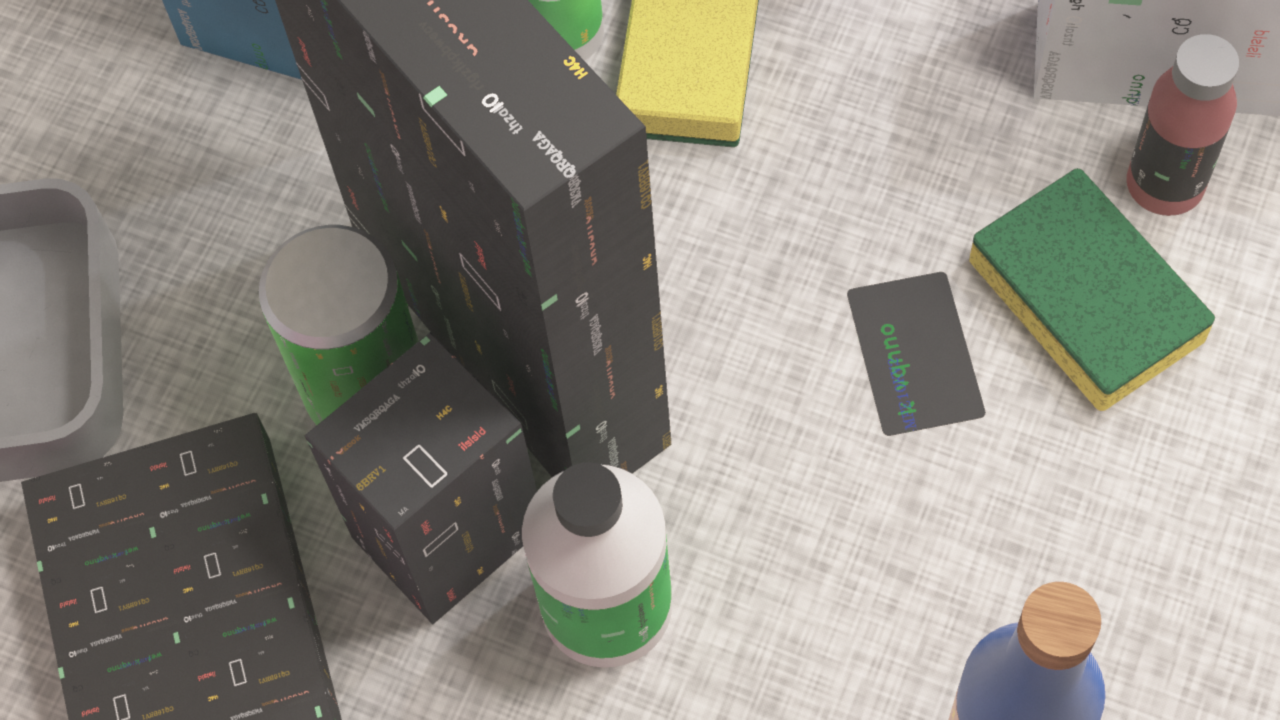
| camera range to the box at <501, 207> | 85.4 cm |
| the card at <915, 353> distance from lens | 113.9 cm |
| depth reading for the point at <270, 265> | 104.1 cm |
| the bottle at <1184, 127> depth (from camera) | 109.2 cm |
